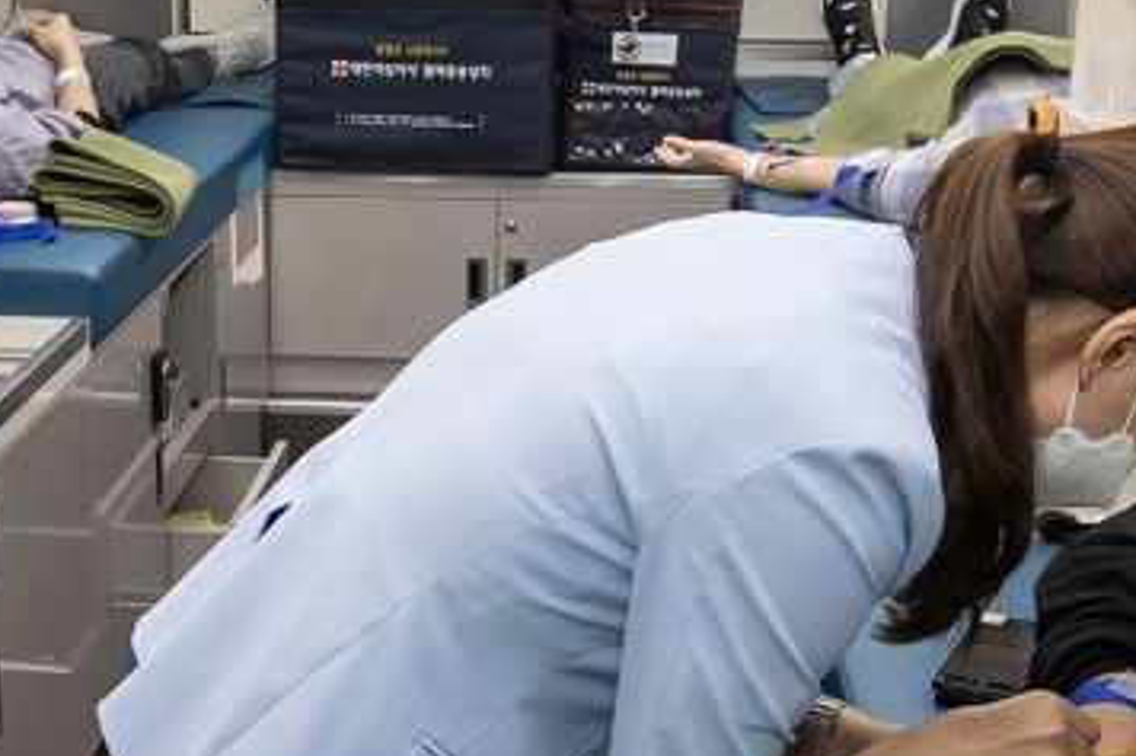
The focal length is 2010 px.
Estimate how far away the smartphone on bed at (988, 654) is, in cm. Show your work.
Edges: (933, 678), (1026, 678)
True size: about 10.4 cm
Apparent size = 1026 - 933 = 93 px
Depth = focal length * true size / apparent size = 2010 * 10.4 / 93 = 224.8 cm
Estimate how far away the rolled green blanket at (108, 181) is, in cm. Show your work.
Edges: (42, 163), (181, 217)
True size: about 29.8 cm
Apparent size = sqrt((181 - 42)^2 + (217 - 163)^2) = 149 px
Depth = focal length * true size / apparent size = 2010 * 29.8 / 149 = 402.0 cm
